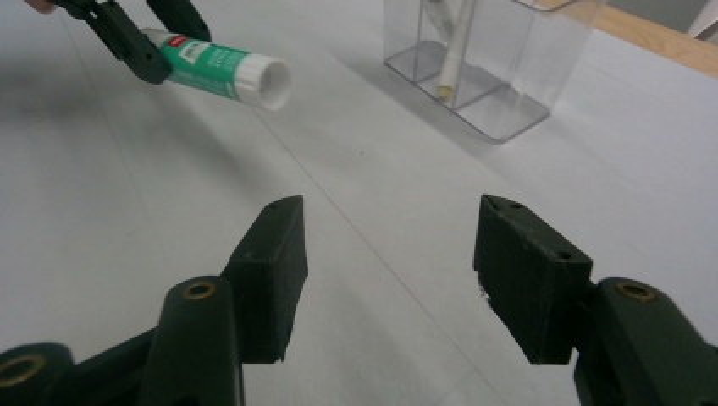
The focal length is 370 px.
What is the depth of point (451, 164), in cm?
23.0
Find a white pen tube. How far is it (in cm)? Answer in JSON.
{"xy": [459, 38], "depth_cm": 22.0}
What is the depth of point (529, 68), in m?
0.195
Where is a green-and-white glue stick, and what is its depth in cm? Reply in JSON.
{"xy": [236, 73], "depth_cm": 17.3}
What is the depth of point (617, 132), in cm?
24.5
